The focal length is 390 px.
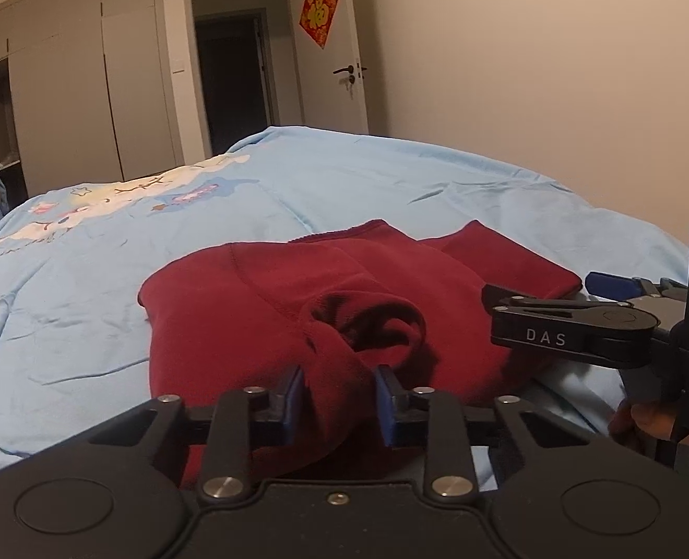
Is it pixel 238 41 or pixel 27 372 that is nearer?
pixel 27 372

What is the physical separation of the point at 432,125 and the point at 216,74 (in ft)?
9.597

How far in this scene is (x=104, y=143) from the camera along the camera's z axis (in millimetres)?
2325

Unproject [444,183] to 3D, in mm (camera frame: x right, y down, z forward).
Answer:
(154, -148, 576)

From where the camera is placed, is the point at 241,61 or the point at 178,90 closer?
the point at 178,90

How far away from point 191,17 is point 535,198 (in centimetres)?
289.5

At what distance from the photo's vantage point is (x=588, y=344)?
0.163 meters

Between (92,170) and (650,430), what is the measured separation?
10.237 ft

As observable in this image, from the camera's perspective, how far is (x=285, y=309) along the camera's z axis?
218mm

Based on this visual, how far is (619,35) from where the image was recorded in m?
0.917

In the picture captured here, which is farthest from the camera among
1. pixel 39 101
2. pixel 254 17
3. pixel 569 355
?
pixel 254 17

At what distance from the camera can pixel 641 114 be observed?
0.986 meters

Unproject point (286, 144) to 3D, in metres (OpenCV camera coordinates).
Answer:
(-0.195, -0.455, 1.247)

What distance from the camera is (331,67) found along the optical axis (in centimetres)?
231.1

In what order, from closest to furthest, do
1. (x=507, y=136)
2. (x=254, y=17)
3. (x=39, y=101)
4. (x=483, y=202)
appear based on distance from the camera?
(x=483, y=202)
(x=507, y=136)
(x=39, y=101)
(x=254, y=17)

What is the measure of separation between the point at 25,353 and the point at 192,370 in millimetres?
270

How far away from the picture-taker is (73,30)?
1.888 metres

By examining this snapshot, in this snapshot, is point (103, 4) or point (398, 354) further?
point (103, 4)

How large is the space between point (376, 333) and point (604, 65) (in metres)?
1.519

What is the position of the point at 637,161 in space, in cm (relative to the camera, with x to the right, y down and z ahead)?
(107.3, -42.7, 107.6)

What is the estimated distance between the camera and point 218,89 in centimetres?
388.9

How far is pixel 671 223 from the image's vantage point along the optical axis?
1013 mm

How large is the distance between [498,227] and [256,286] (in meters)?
0.328
